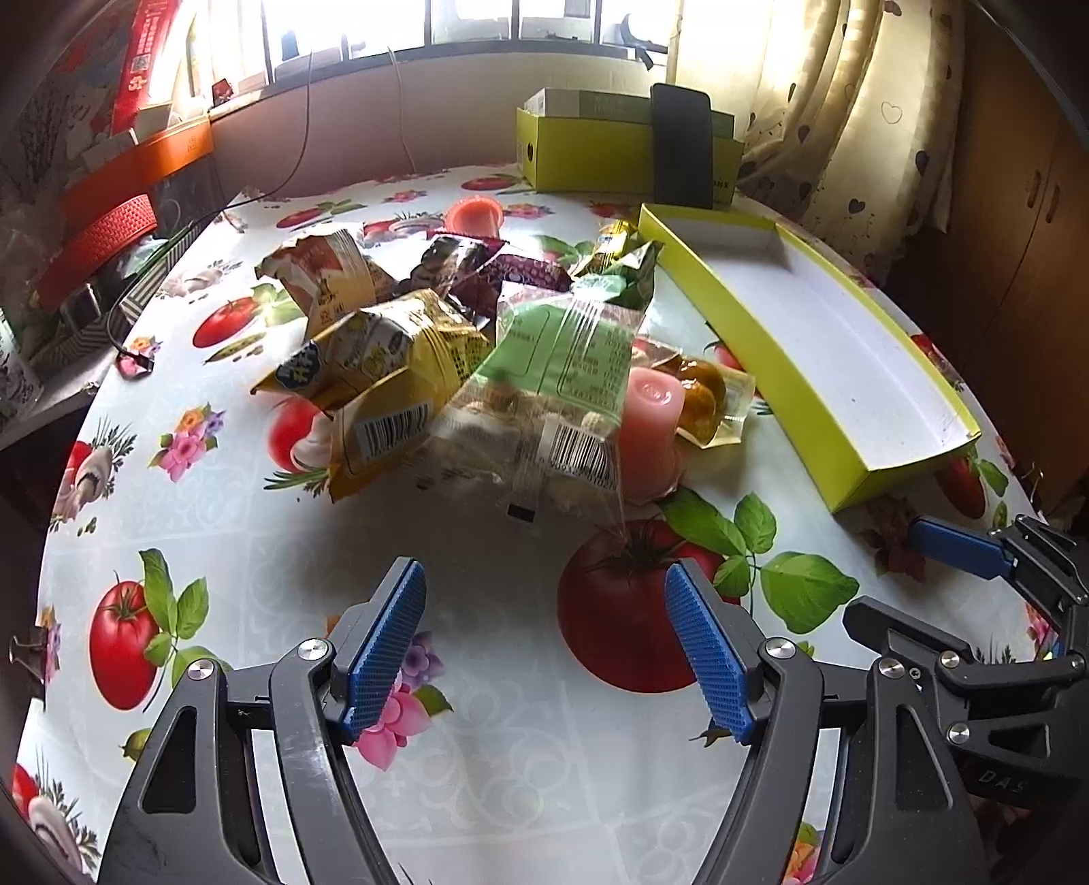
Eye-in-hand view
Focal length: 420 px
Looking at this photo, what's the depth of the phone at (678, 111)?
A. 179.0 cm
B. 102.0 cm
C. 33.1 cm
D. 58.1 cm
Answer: C.
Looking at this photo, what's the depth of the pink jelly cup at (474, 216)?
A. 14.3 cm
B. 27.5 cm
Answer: B.
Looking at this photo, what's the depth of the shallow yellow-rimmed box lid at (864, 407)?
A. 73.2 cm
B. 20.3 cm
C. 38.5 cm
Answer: B.
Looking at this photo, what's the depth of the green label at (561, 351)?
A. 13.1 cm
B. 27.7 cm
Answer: A.
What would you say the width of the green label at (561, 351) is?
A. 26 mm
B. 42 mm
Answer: B.
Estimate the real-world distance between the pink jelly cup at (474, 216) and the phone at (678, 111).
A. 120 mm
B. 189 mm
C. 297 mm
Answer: C.
